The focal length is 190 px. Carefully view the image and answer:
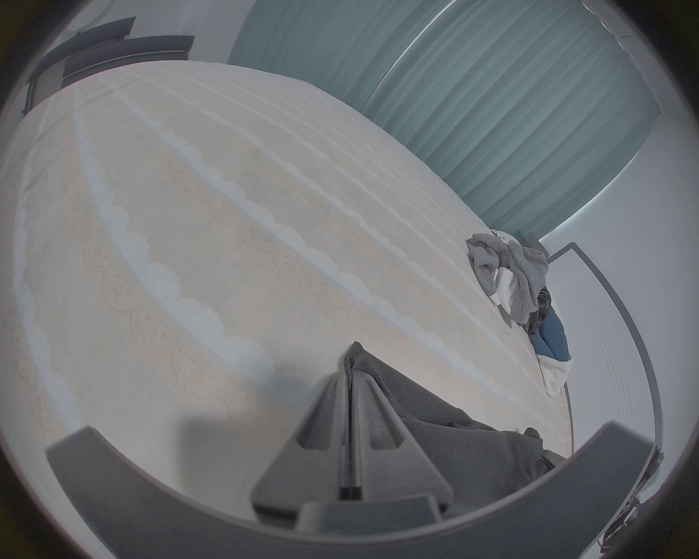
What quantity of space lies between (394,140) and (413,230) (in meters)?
0.86

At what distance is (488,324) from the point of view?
232 mm

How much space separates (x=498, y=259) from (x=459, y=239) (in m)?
0.11

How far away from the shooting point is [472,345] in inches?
7.04

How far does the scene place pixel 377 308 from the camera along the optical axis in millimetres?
133

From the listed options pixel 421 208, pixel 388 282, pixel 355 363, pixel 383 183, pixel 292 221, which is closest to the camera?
pixel 355 363

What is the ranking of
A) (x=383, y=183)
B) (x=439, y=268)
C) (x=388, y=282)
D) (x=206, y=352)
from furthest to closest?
(x=383, y=183) → (x=439, y=268) → (x=388, y=282) → (x=206, y=352)

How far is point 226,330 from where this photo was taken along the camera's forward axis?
0.250ft

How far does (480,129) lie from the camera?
0.88m

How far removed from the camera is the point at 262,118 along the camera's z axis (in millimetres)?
203

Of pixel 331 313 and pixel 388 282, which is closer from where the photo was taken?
pixel 331 313

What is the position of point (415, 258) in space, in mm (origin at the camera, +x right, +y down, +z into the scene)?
(75, -24, 203)

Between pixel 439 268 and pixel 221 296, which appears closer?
pixel 221 296

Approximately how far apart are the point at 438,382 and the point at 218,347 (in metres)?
0.15

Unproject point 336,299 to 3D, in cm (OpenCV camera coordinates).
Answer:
(-0.8, 1.3, 11.8)

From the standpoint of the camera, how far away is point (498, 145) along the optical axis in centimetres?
88.7

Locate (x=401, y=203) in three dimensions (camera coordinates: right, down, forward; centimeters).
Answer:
(8.2, -11.6, 27.2)

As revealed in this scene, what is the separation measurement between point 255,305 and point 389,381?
0.09 meters

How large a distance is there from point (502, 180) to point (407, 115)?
32.12 inches

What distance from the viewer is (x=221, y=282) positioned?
85 millimetres

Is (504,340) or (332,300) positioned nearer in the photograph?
(332,300)

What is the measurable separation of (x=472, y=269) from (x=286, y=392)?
1.157 ft

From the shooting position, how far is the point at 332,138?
11.24 inches
